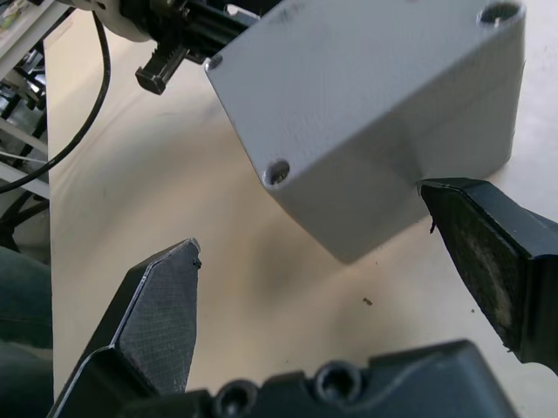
Is the camera more than 0.24 metres away from the point at (362, 259)?
no
What's the z-distance of the point at (278, 151) from the camera (m)?
0.092
Estimate how far from the lens the point at (405, 50) is. (Unit: m)
0.087
need distance the point at (278, 151) to the point at (370, 41)
(Unit: m)
0.040
The point at (53, 285) farther than the point at (263, 68) by (m)?
0.122
